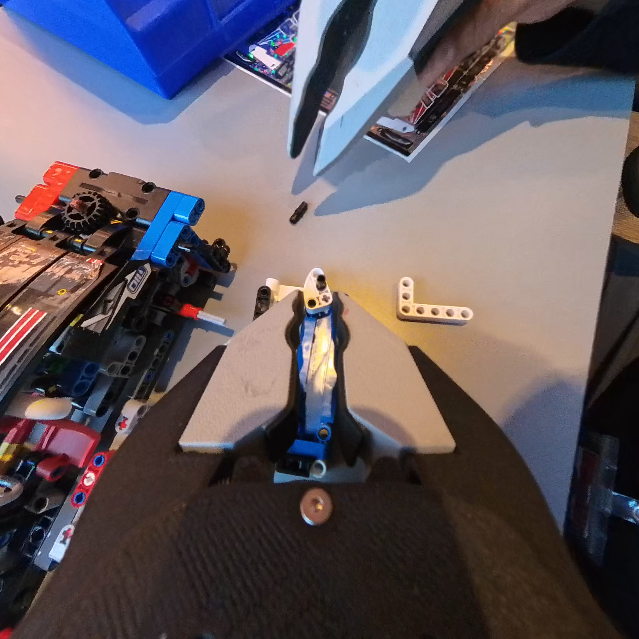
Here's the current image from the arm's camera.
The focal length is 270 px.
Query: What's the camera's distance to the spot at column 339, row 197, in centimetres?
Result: Around 18.4 centimetres
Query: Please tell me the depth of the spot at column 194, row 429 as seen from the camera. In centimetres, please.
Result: Around 6.7 centimetres
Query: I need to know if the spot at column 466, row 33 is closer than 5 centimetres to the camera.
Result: No
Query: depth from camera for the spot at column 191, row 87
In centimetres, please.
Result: Around 22.5 centimetres
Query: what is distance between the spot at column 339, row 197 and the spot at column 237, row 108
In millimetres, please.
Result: Around 120 millimetres
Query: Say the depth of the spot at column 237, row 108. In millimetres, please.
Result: Around 214 millimetres
